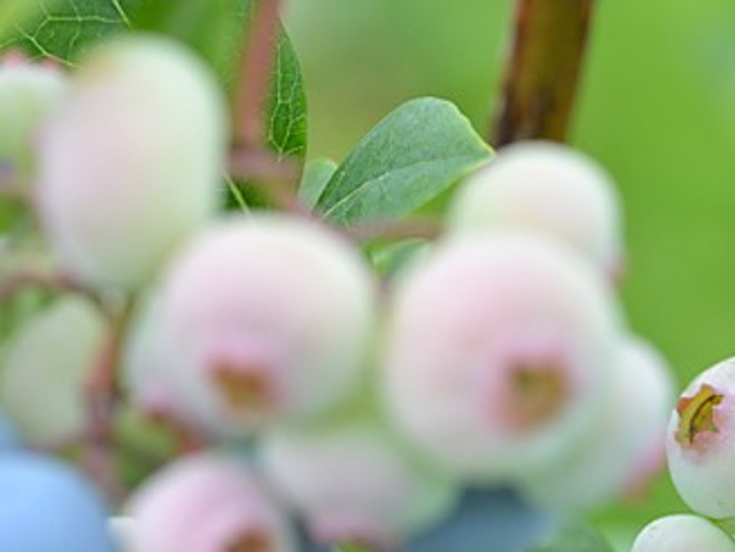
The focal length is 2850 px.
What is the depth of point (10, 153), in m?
0.161
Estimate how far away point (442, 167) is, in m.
0.193
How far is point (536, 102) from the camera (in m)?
0.253
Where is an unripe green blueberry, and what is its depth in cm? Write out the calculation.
Location: (131, 160)
Endpoints: (90, 283), (169, 39)
Span in the image = √((169 − 90)² + (283 − 39)²) = 256 px
Real span ≈ 1.3 cm
Distance = focal length × real span / span in the image = 2850 × 1.3 / 256 = 14.5 cm
